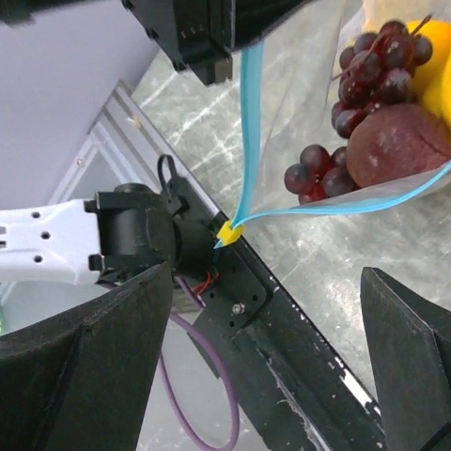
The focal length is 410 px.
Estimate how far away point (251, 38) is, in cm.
15.4
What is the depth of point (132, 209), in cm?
35.0
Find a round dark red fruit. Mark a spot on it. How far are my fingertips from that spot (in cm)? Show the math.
Where the fingertips would meet: at (266, 275), depth ≈ 14.9 cm
Round dark red fruit: at (299, 176), depth ≈ 27.8 cm
Forward = object depth − fingertip depth = 27.8 − 14.9 = 12.9 cm
Right of the fingertips ≈ 1.7 cm
Down from the fingertips ≈ -5.1 cm
Total distance = √(forward² + right² + down²) = √(12.9² + 1.7² + (-5.1)²) = 14.0 cm
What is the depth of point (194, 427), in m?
0.446
